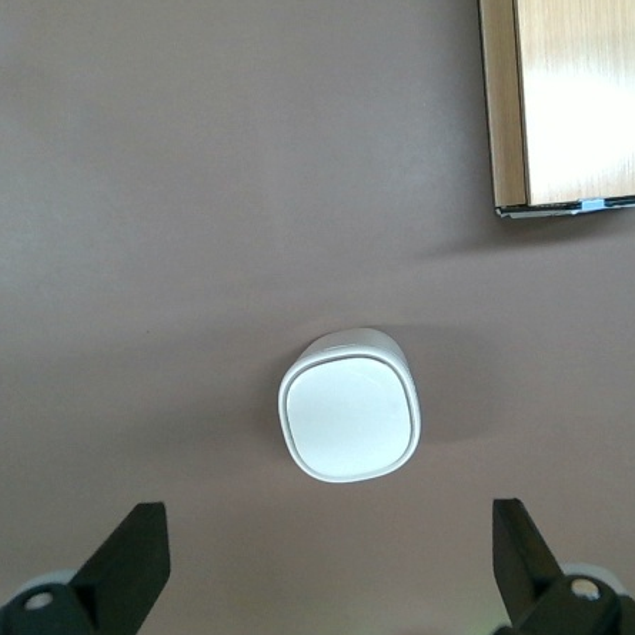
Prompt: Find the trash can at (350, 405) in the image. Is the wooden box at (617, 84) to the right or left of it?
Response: Right.

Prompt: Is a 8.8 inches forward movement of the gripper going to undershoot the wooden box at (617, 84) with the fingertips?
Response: Yep.

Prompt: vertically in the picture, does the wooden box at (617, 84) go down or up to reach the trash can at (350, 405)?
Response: Down.

